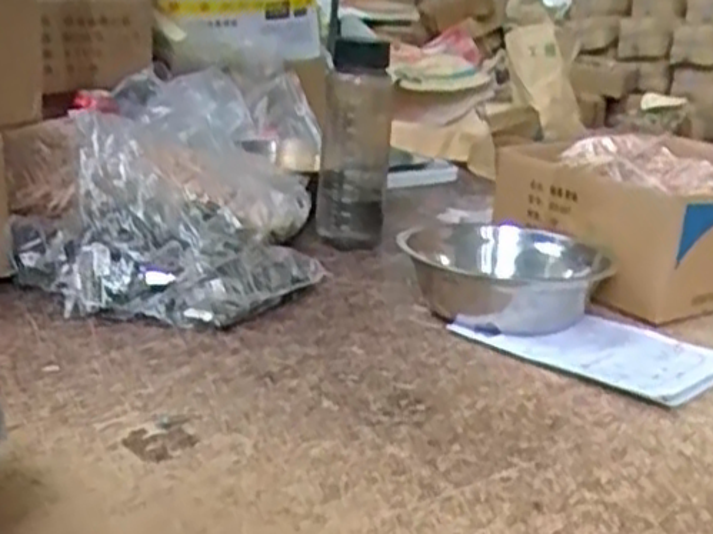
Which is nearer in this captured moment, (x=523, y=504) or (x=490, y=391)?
(x=523, y=504)

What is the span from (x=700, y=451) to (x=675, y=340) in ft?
0.707

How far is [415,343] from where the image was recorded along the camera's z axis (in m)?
0.820

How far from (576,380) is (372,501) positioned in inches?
10.59

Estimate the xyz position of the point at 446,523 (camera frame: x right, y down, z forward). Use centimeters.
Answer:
(5.4, 15.5, 54.7)

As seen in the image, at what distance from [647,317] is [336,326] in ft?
1.026

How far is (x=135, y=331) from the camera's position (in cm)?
77.9

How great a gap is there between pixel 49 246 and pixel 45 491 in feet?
1.248

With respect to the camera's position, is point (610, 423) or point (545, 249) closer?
point (610, 423)

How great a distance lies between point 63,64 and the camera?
1.535 metres

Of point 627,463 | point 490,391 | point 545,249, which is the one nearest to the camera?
point 627,463

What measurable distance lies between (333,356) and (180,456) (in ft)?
0.685

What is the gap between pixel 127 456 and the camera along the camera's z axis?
589mm

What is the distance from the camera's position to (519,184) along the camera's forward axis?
1021 mm

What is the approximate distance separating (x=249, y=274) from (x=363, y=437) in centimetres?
27.1

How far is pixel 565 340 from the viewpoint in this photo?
2.695ft

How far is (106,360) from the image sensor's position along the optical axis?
0.721 metres

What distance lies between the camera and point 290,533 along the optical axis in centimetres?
52.0

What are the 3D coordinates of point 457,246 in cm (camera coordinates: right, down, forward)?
(10.8, -2.2, 96.6)

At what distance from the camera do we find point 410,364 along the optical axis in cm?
77.0

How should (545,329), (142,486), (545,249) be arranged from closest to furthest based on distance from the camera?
(142,486) < (545,329) < (545,249)

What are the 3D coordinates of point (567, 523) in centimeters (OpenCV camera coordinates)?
(13.1, 15.8, 55.8)

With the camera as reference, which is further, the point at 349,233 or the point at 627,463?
the point at 349,233
